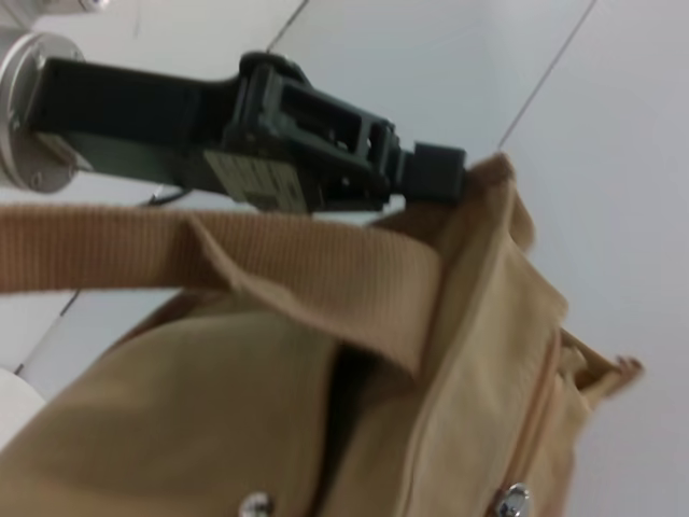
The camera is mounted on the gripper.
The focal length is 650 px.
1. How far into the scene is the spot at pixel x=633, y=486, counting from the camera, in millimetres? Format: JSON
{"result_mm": 484}
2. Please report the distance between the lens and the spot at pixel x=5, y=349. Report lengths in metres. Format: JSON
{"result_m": 0.761}
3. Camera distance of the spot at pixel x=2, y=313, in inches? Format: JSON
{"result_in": 29.9}
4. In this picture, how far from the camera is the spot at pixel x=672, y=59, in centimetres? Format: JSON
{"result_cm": 65.0}
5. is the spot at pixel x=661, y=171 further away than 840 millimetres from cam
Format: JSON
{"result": false}
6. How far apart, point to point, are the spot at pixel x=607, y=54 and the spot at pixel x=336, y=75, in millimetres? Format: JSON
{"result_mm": 302}
